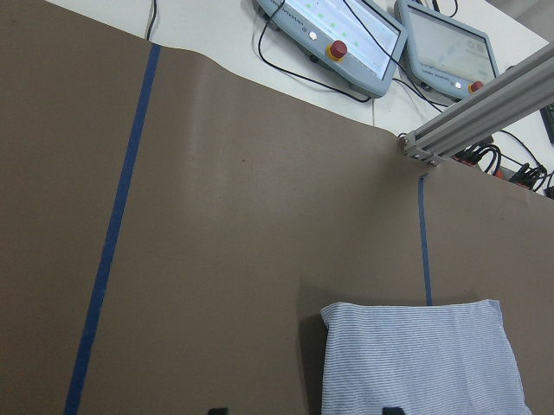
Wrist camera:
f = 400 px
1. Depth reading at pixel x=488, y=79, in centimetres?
around 95.3 cm
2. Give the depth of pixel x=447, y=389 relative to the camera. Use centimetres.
around 49.0 cm
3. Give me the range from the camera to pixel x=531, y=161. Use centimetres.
around 97.8 cm
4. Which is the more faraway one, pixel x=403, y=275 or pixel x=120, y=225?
pixel x=403, y=275
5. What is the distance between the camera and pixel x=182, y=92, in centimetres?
around 45.6 cm
